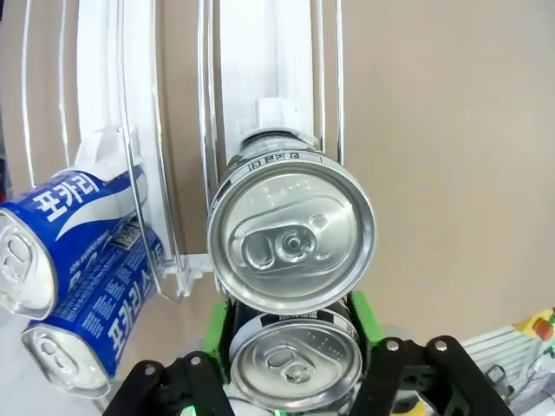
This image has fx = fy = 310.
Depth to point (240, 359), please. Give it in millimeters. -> Roughly 111 mm.
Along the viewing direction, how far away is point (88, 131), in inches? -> It's about 8.1 in away.
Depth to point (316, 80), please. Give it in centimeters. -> Close to 21.3 cm.
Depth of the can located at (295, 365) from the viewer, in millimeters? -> Somewhere near 112 mm.
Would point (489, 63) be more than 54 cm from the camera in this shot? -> No
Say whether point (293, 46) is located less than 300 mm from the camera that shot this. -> Yes
